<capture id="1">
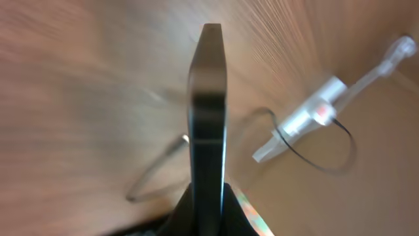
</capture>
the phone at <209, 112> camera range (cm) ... 5.1
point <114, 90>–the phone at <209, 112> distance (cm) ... 13.7
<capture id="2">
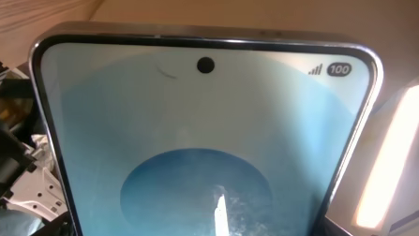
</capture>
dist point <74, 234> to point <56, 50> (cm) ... 5.5
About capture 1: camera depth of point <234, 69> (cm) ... 23.4
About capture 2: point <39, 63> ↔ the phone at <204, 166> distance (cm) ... 4.3
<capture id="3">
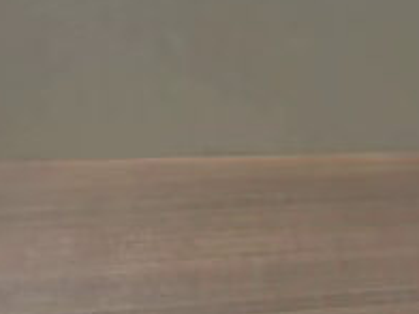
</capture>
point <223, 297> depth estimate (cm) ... 42.8
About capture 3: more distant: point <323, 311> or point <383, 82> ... point <383, 82>
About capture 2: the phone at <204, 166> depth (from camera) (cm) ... 7.4
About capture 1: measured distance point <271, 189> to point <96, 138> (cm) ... 85.9
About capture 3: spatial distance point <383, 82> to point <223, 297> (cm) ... 26.8
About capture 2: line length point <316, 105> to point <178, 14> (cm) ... 78.8
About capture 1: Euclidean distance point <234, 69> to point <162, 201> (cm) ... 32.1
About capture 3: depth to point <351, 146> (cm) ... 62.3
